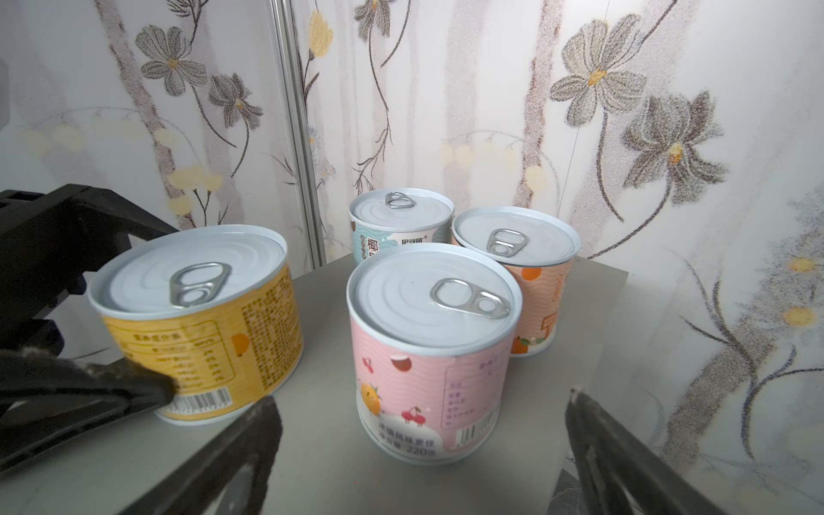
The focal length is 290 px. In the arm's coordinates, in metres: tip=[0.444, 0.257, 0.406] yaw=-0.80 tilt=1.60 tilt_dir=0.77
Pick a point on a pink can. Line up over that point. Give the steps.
Pink can: at (432, 352)
Going straight down, the gripper lands at: (416, 499)
Gap right in the image ≈ 0.003 m
Gap up in the image ≈ 0.009 m
Image right, in the arm's axes = (cos(yaw), sin(yaw)) = (cos(-0.80), sin(-0.80)) = (0.697, -0.717)
Image up, in the arm's axes = (-sin(yaw), cos(yaw)) = (0.717, 0.697)
Move = gap right × image right + gap up × image up = 0.003 × (0.697, -0.717) + 0.009 × (0.717, 0.697) = (0.009, 0.004) m
Goal = tip + move = (0.444, 0.257) + (0.009, 0.004) = (0.453, 0.261) m
Distance to move = √(0.009² + 0.004²) = 0.010 m
Lined up already (within 0.02 m)? 0.010 < 0.02, so yes
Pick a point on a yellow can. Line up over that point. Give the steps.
Yellow can: at (201, 321)
Going straight down, the gripper lands at: (416, 499)
Gap right in the image ≈ -0.087 m
Gap up in the image ≈ 0.029 m
Image right, in the arm's axes = (cos(yaw), sin(yaw)) = (cos(-0.80), sin(-0.80)) = (0.697, -0.717)
Image up, in the arm's axes = (-sin(yaw), cos(yaw)) = (0.717, 0.697)
Move = gap right × image right + gap up × image up = -0.087 × (0.697, -0.717) + 0.029 × (0.717, 0.697) = (-0.040, 0.083) m
Goal = tip + move = (0.444, 0.257) + (-0.040, 0.083) = (0.404, 0.340) m
Distance to move = √((-0.040)² + 0.083²) = 0.092 m
Lined up already (within 0.02 m)? 0.092 ≥ 0.02, so no
